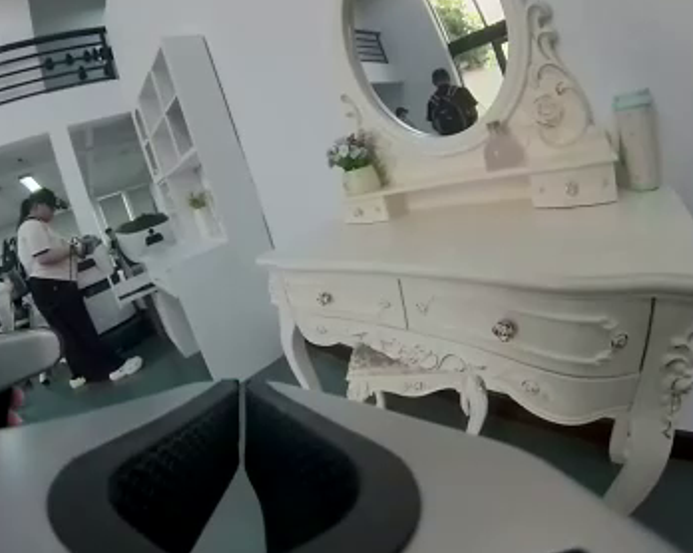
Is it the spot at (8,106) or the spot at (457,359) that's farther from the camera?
spot at (8,106)
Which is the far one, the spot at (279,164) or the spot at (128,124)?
spot at (128,124)
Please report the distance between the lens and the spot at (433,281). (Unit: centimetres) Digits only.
53.7
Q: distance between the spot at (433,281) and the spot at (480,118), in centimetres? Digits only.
45.4
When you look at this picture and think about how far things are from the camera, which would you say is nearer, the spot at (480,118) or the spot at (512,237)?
spot at (512,237)
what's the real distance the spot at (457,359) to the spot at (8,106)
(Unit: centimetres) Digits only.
418.2
